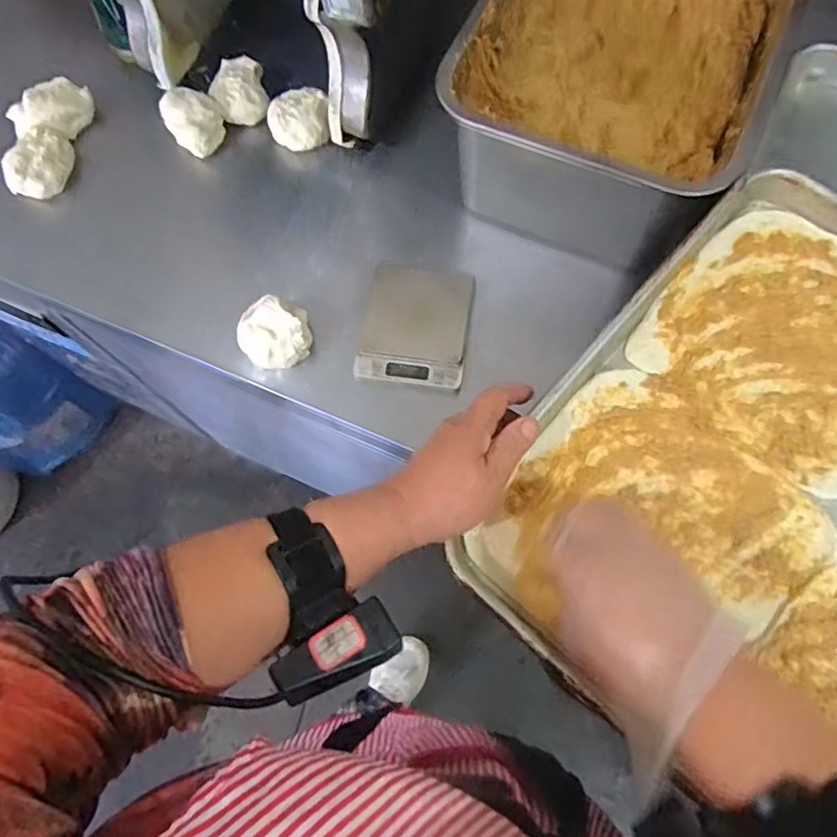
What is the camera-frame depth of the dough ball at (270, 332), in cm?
58.0
